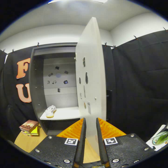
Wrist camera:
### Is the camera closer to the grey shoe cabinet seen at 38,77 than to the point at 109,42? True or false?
true

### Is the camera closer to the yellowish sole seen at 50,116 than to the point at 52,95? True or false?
true

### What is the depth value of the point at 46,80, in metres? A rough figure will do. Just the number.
0.74

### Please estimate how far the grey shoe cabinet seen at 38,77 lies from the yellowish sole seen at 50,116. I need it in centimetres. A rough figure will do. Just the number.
39

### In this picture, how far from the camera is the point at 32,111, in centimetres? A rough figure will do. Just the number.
79

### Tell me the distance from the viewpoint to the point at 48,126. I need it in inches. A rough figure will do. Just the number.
23

